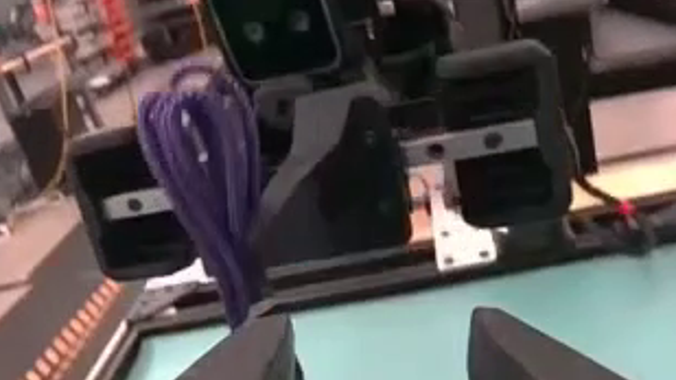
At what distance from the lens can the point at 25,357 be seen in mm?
2400

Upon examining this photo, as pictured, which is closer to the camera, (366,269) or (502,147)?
(502,147)

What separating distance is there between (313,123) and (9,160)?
4.233 m

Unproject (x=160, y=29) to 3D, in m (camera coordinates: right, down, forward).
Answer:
(-1.241, -1.121, 4.953)

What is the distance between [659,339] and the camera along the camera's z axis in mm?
476

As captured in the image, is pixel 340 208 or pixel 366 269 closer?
pixel 340 208

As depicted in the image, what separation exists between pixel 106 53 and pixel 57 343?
2.902 meters

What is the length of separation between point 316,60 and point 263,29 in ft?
0.074

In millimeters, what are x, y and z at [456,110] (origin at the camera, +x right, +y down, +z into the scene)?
(41, -27, 247)

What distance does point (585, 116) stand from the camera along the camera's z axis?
35.17 inches

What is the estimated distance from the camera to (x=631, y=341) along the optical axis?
48.1 cm

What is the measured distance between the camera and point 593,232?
590 mm

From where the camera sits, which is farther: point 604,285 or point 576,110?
point 576,110

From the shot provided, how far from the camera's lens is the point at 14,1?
4.639 metres

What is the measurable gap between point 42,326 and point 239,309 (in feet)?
8.738

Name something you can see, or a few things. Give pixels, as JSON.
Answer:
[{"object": "purple cable", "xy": [226, 228]}]

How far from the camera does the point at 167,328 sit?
2.117 feet

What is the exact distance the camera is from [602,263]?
577 millimetres
